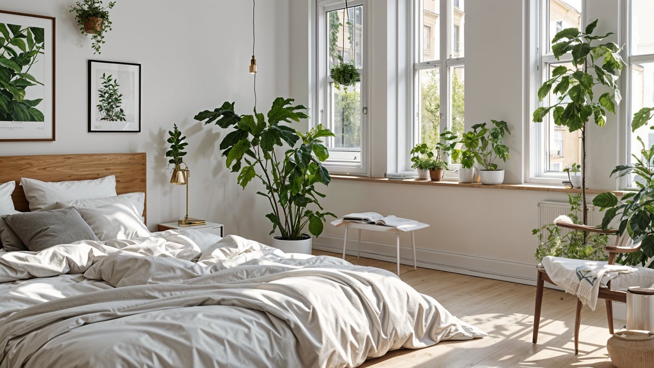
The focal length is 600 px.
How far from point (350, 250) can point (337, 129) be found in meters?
1.36

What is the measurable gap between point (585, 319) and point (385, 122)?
2.73m

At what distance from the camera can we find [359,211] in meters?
6.29

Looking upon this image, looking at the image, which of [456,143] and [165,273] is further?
[456,143]

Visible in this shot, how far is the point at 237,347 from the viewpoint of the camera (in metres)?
2.58

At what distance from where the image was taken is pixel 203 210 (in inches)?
236

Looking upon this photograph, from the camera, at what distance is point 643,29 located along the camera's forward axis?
15.1ft

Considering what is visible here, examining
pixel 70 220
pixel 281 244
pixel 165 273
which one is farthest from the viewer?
pixel 281 244

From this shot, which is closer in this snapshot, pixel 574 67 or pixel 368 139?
pixel 574 67

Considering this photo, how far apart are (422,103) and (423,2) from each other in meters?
1.00

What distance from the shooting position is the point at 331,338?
292 centimetres

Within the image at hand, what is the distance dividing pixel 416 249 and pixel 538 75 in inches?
76.7

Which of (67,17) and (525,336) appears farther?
(67,17)

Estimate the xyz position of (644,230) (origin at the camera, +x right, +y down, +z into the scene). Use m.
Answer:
(1.89, 0.28, 3.57)

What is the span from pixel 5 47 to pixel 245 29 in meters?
2.41

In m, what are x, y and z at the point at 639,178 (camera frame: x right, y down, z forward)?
(2.41, -0.04, 4.64)

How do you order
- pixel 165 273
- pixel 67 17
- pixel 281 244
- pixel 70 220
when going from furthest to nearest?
pixel 281 244 > pixel 67 17 > pixel 70 220 > pixel 165 273

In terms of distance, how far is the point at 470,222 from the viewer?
5410mm

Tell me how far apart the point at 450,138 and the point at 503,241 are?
40.5 inches

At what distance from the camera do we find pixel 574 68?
199 inches

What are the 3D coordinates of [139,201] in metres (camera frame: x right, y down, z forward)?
(-1.60, 0.15, 5.15)

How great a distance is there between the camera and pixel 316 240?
6.76 metres

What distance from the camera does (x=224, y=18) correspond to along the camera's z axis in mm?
6090
